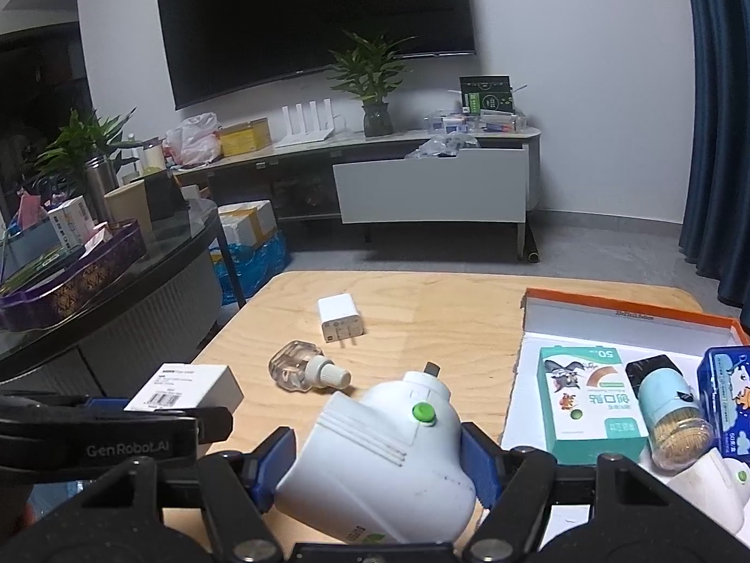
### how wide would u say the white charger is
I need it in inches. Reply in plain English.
Probably around 1.6 in.

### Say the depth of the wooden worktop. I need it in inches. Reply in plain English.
Close to 17.3 in.

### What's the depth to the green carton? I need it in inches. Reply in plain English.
It's roughly 9.9 in from the lens.

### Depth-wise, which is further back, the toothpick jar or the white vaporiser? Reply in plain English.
The toothpick jar.

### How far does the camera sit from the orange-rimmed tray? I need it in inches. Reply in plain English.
About 13.3 in from the camera.

